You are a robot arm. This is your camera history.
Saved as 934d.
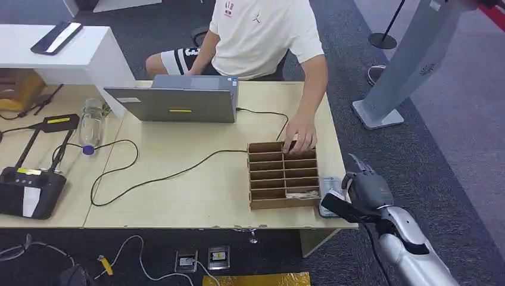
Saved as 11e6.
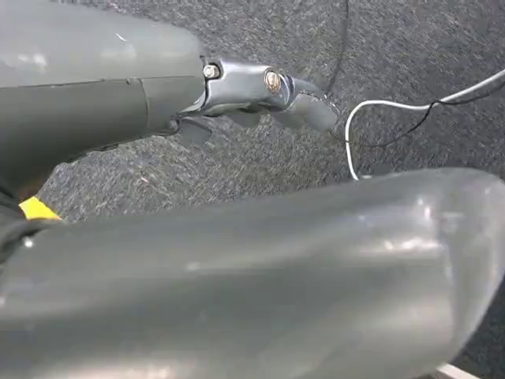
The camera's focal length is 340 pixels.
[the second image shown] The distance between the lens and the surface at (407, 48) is 82 cm.
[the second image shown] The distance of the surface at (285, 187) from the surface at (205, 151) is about 20 cm.
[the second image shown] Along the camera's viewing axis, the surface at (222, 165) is 78 cm out.
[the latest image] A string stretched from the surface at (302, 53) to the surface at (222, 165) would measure 33 cm.
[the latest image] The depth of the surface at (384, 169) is 79 cm.
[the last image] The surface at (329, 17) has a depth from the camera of 82 cm.
